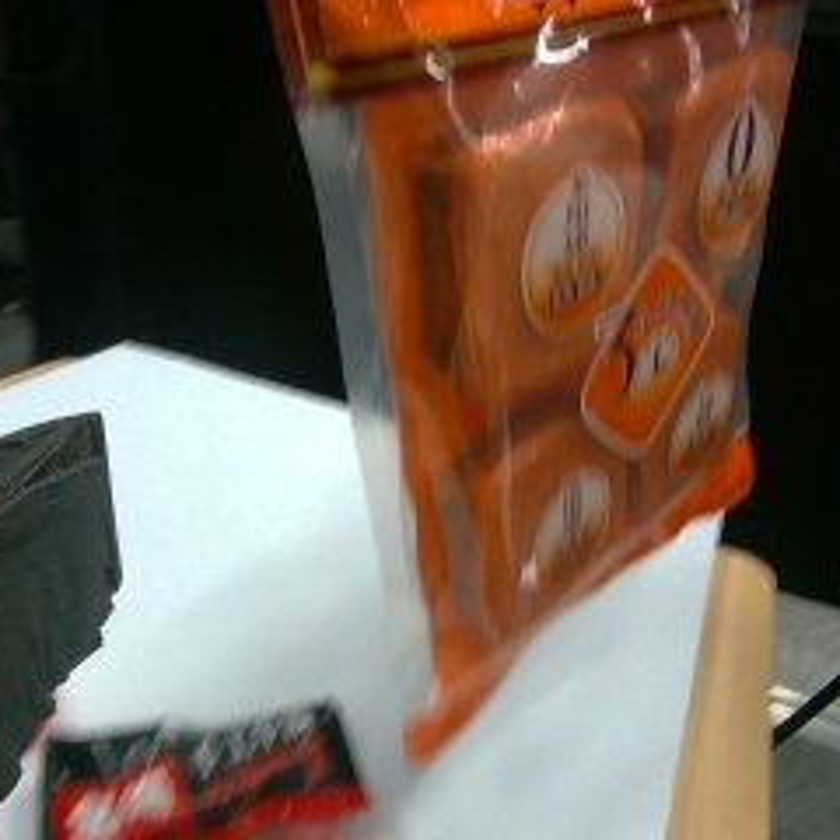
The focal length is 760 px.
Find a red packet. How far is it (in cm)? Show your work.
Position in the image: (201, 789)
Opposite edges: (47, 803), (352, 759)
Apparent size = √((352 − 47)² + (803 − 759)²) = 308 px
Actual size ≈ 10.1 cm
Depth = focal length × actual size ÷ apparent size = 760 × 10.1 ÷ 308 = 24.9 cm
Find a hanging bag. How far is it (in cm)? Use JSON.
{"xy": [561, 334], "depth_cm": 18.3}
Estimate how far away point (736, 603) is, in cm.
44.3
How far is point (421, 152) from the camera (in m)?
0.144
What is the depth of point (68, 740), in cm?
26.1
